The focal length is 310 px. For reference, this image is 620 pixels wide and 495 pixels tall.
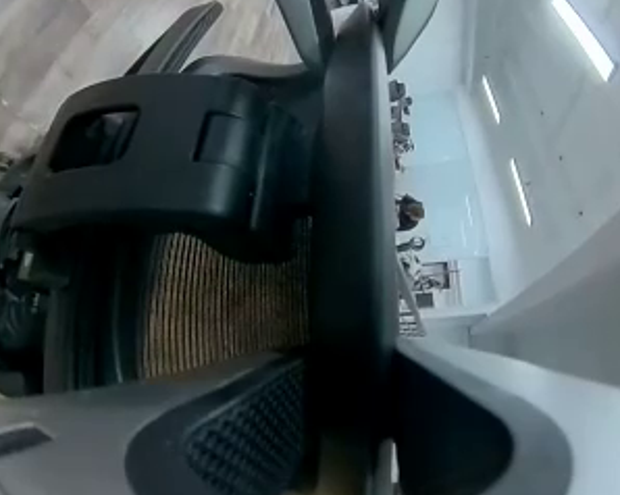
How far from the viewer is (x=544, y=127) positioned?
12.968 feet

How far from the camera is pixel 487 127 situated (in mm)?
4693

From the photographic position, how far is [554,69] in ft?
10.344

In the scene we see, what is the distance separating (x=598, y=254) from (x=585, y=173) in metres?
2.866

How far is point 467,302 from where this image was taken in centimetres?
484.6

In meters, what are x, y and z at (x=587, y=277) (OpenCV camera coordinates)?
(1.680, 0.271, 1.509)

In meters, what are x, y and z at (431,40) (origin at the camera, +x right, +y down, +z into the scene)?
(2.109, -3.620, 4.432)

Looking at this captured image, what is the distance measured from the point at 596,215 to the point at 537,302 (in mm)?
1984

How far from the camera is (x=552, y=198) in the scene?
4.244 metres

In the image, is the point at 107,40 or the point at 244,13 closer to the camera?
the point at 107,40

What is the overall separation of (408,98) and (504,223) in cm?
284.9

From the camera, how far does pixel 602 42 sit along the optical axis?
138.4 cm

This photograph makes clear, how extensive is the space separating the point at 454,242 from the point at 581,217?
203.0cm

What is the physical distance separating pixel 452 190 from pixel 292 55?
3.494 metres

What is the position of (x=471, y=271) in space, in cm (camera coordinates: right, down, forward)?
(264.3, 47.8, 481.3)

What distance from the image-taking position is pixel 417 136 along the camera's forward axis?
5.050 m

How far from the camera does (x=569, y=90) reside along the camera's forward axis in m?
2.961

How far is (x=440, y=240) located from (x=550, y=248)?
1889 millimetres

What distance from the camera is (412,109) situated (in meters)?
5.078
